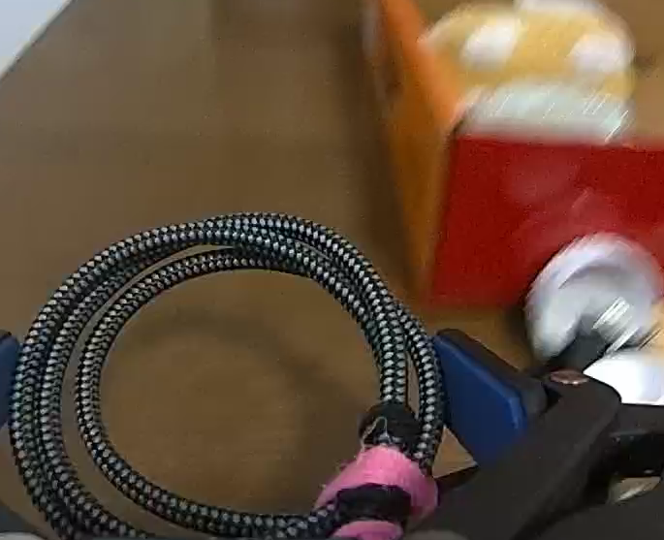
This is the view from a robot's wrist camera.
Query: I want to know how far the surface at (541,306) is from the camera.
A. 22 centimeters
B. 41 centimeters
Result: A
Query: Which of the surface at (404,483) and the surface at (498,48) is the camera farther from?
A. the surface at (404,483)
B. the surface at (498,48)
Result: B
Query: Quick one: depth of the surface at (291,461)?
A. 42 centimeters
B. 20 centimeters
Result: B
